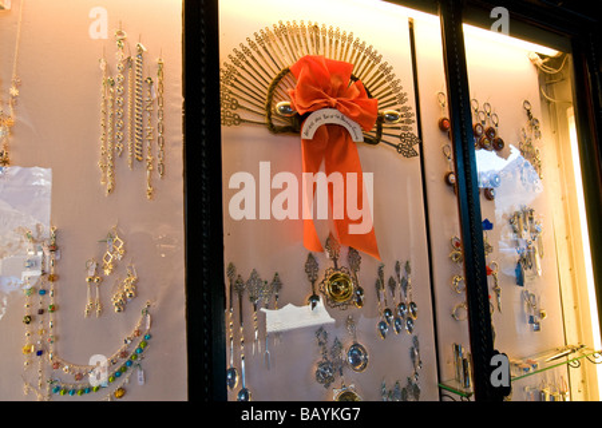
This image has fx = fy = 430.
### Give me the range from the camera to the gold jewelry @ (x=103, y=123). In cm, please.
58.0 centimetres, roughly.

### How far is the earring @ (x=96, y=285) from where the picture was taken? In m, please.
The depth is 0.555 metres.

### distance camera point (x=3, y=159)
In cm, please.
Maybe 53.1 centimetres.

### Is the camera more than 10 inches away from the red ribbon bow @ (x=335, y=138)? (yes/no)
Yes.

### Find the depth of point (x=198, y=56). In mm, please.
It's roughly 538 millimetres from the lens.

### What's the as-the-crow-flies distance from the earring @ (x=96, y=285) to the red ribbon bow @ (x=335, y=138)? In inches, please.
16.1 inches

